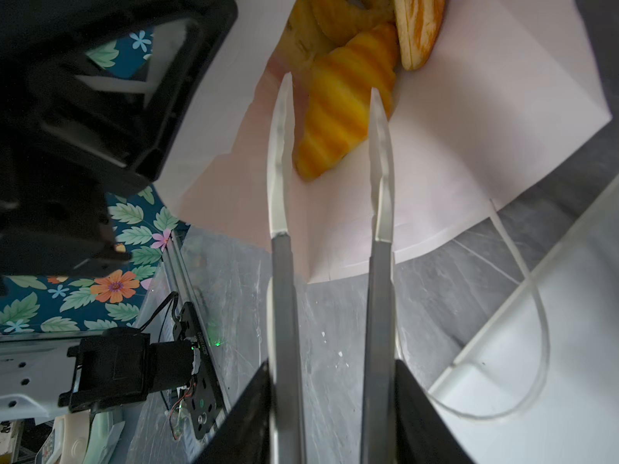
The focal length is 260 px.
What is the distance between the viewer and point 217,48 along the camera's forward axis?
99 mm

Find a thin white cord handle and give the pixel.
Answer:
(543, 329)

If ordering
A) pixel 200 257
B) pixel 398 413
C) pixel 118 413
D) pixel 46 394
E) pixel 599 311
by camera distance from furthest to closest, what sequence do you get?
pixel 118 413 > pixel 200 257 > pixel 46 394 > pixel 599 311 > pixel 398 413

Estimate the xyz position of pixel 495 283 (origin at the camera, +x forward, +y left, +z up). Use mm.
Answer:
(169, -127, -33)

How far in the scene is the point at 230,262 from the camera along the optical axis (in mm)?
438

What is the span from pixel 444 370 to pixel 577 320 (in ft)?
0.28

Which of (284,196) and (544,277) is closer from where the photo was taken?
(284,196)

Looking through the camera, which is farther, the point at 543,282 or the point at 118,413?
the point at 118,413

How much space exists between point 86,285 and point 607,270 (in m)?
0.83

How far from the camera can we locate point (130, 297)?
696 mm

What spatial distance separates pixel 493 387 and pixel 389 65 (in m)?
0.23

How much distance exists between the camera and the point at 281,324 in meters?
0.09

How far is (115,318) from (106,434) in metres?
0.23

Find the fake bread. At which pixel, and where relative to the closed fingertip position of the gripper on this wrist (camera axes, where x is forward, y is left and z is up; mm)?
(417, 28), offset (84, -71, 187)

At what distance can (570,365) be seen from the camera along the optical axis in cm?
13.5

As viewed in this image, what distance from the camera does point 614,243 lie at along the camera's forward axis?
128mm

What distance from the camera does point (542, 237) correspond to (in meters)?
0.15

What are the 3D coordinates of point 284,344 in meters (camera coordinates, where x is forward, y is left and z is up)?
(0.083, 0.007, -0.033)

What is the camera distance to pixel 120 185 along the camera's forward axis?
11.3 cm
